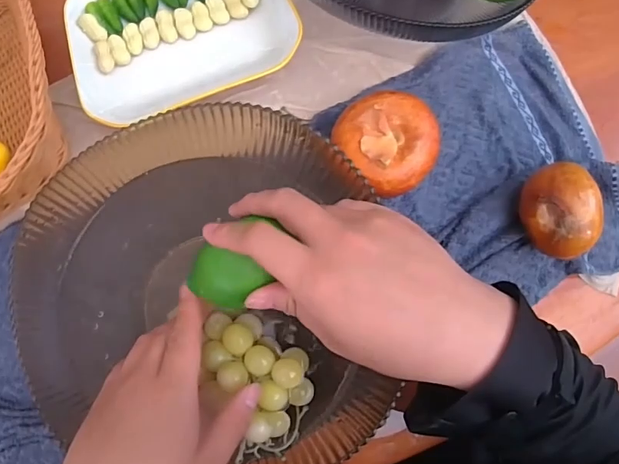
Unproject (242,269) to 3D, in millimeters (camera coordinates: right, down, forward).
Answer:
(-39, 22, 278)

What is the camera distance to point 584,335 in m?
0.361

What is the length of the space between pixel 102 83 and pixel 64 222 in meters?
0.140

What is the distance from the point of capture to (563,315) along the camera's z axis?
36.3 cm

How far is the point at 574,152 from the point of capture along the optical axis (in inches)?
15.07

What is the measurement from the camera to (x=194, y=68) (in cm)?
38.3

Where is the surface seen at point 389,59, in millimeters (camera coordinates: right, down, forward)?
(75, -152, 400)

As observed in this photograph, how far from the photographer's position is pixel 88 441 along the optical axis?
230mm

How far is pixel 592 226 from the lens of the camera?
0.999 feet

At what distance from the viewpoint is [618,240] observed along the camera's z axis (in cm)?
36.5

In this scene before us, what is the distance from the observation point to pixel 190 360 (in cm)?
26.5

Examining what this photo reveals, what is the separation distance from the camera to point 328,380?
1.035 feet

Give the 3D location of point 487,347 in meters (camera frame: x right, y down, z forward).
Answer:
(0.094, 0.060, 0.230)
